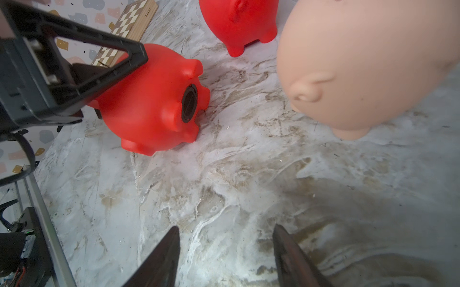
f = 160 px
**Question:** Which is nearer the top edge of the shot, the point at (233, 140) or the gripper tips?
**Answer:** The point at (233, 140).

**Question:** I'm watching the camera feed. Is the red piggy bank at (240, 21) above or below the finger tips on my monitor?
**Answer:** Above.

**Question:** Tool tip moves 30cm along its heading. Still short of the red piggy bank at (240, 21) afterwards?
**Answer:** No.

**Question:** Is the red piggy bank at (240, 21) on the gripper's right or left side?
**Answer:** Right.

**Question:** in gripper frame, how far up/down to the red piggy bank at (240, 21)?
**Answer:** 12.2cm up.

